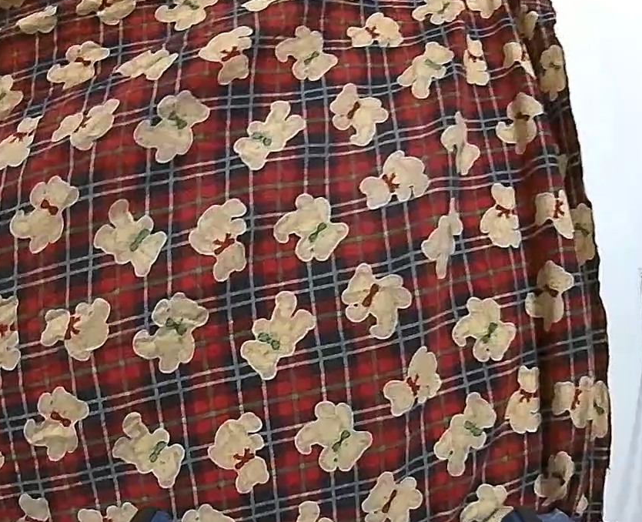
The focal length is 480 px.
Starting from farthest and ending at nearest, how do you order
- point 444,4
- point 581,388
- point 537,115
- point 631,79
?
point 631,79, point 444,4, point 537,115, point 581,388

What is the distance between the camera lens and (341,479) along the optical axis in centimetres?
44.1

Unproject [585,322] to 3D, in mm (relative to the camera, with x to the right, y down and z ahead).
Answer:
(304, 57, 484)

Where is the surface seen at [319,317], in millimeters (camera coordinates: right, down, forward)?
(-2, 57, 472)

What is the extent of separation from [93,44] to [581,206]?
621 mm

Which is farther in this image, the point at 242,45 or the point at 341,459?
the point at 242,45

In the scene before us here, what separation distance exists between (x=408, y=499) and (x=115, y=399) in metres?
0.322

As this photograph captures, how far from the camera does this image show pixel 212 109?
484 mm

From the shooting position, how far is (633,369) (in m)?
0.536

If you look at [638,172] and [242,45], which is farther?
[638,172]

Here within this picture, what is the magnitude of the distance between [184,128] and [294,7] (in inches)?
7.96

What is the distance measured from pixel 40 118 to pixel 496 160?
53.4 centimetres

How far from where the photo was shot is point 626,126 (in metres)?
0.631

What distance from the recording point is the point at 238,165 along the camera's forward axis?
487mm

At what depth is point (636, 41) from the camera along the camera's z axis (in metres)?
0.689

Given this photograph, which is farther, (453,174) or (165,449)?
(453,174)

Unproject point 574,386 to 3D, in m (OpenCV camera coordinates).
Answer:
(0.289, 0.128, 0.469)

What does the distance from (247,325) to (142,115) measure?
247mm

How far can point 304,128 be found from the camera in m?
0.509

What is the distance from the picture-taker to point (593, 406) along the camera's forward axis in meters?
0.471

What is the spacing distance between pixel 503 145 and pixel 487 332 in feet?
0.784

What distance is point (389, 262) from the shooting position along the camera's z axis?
0.490 m

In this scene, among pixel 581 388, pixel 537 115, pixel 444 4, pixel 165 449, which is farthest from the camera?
pixel 444 4
